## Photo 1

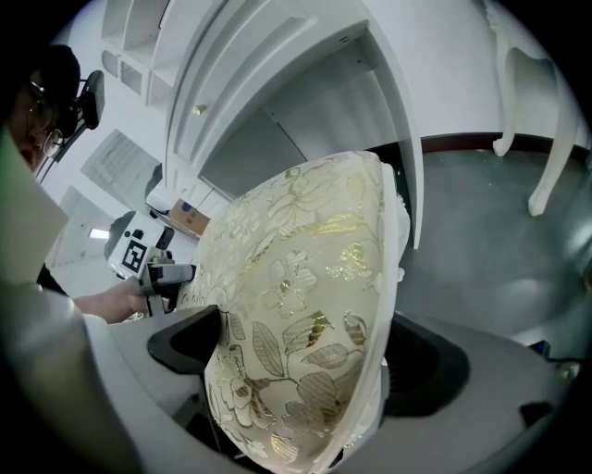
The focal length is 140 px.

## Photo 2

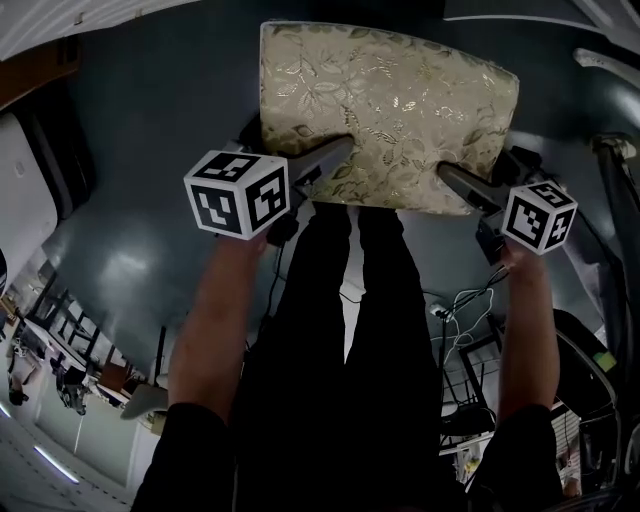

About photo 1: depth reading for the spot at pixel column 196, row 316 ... 8 cm
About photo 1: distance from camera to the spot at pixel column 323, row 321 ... 7 cm
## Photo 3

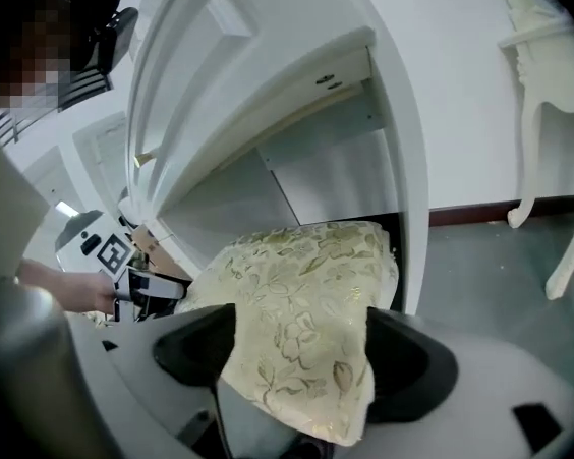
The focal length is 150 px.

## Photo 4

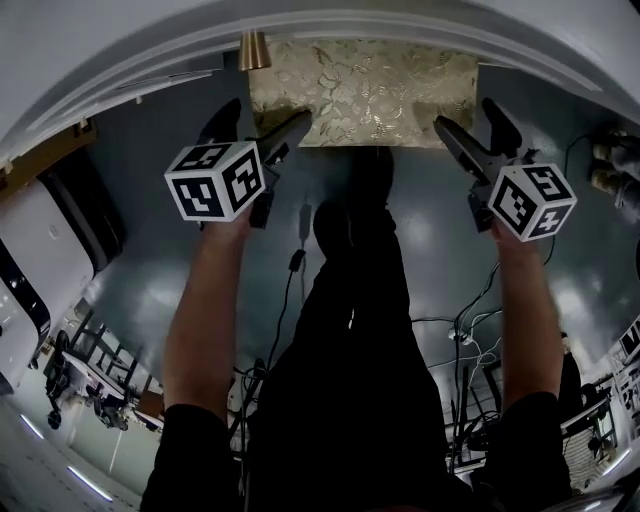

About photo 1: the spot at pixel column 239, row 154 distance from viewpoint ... 57 cm
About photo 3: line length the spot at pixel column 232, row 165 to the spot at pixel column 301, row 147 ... 32 cm
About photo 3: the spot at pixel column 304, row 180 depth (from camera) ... 77 cm
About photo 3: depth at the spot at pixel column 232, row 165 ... 66 cm
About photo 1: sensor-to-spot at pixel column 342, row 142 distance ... 75 cm
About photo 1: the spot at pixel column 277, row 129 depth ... 75 cm
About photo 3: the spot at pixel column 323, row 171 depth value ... 69 cm
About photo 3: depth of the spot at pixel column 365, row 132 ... 48 cm
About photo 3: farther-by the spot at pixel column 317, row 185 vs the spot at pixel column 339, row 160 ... 14 cm
